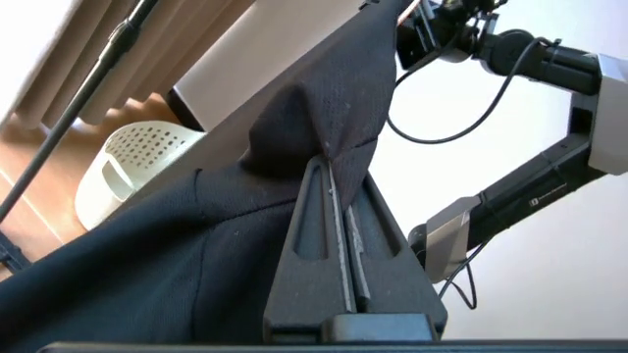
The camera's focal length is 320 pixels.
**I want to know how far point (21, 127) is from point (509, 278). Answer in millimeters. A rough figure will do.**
1923 millimetres

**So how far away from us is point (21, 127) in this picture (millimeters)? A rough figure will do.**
1148 millimetres

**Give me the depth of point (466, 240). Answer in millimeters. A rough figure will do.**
557 millimetres

